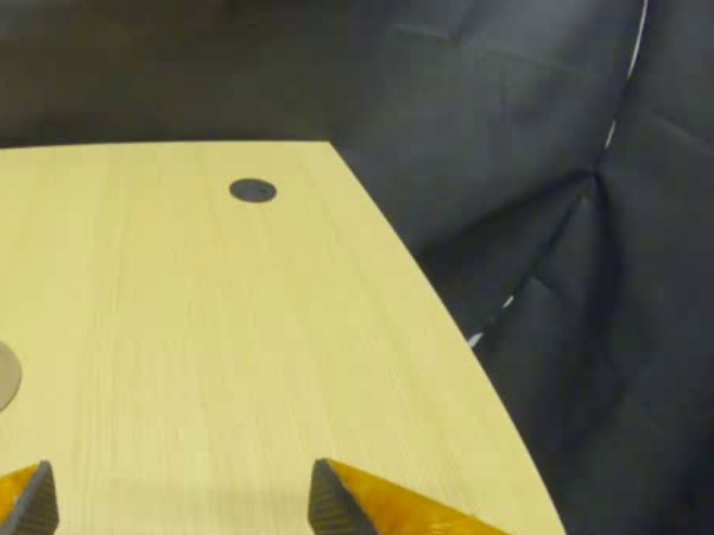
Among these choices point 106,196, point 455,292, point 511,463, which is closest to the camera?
point 511,463

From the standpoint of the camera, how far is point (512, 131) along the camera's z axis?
0.758 meters

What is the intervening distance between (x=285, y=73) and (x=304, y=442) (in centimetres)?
51.8

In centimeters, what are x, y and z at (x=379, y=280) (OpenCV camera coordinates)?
(2.3, 1.4, 48.8)

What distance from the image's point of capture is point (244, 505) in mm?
275

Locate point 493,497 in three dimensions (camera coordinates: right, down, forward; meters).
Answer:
(0.108, 0.176, 0.315)

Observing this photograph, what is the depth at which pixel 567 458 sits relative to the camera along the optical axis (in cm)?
83.6

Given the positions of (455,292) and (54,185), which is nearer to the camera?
(54,185)

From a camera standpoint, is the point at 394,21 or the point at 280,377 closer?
the point at 280,377

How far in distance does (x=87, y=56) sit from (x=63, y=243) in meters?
0.302

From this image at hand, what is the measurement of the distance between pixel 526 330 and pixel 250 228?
659 millimetres

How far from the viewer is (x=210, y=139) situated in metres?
0.663

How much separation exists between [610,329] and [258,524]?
2.356ft

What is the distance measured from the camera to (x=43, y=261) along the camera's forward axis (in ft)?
1.342

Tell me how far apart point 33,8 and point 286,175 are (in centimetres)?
41.1

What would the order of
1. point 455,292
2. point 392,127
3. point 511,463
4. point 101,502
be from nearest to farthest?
1. point 101,502
2. point 511,463
3. point 392,127
4. point 455,292

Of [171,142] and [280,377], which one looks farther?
[171,142]

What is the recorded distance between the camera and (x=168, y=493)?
267 mm

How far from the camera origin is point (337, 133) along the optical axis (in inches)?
27.56

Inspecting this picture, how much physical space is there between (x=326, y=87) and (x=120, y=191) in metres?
0.317

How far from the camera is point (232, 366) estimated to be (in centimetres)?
36.5

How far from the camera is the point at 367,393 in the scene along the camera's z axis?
37.3cm

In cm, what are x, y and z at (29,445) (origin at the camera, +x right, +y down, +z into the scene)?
(-20.2, 13.8, 26.0)
